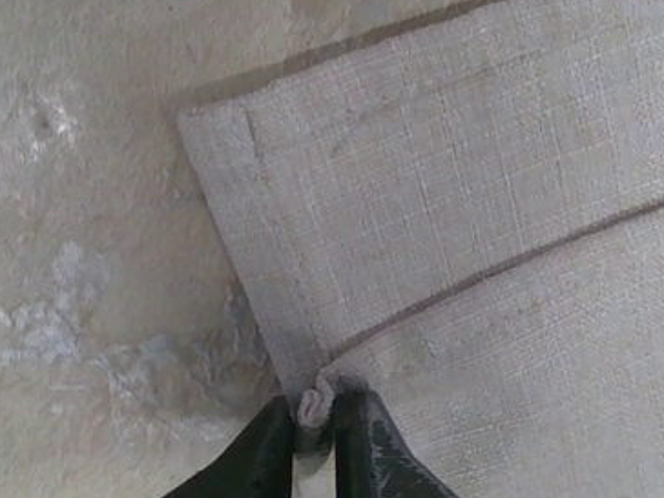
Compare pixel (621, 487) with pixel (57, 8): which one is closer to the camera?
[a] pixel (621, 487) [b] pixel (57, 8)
b
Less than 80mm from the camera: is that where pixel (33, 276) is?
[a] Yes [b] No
b
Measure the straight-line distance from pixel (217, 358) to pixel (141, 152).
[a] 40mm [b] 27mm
a
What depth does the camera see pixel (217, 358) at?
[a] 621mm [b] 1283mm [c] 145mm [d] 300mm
c
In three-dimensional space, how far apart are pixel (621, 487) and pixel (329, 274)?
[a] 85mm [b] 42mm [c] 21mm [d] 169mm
a
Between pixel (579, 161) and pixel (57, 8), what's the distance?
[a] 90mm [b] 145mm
a
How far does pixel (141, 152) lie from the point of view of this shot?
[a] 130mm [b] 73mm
a
